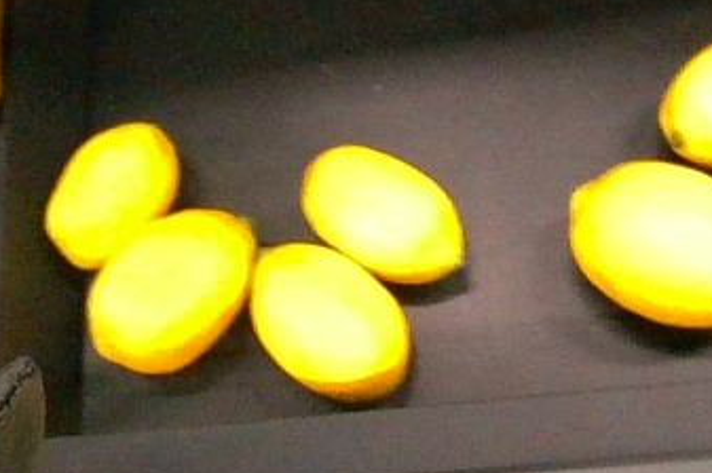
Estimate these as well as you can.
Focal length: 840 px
(1) Approach-axis distance from fingertips to the yellow fruit at (668, 239), please. Tell me briefly.
Solution: Approximately 22 centimetres.
(2) Sideways adjustment for the yellow fruit at (668, 239)? Tell me briefly.
Solution: 13 centimetres right, approximately.
